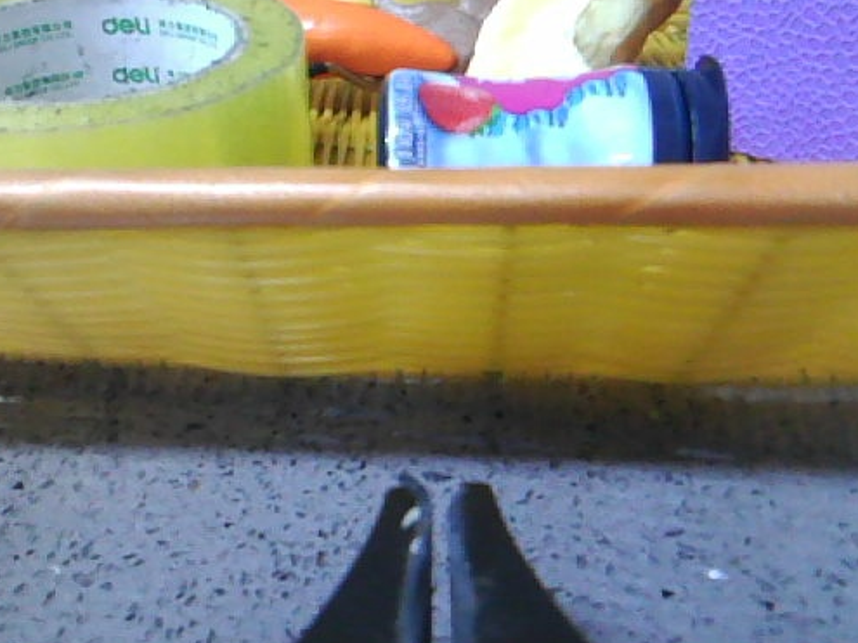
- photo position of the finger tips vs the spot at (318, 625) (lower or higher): higher
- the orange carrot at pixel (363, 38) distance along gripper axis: 20.9 cm
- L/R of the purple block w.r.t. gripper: right
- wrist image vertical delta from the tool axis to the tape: up by 4.9 cm
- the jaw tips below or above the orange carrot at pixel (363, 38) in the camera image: below
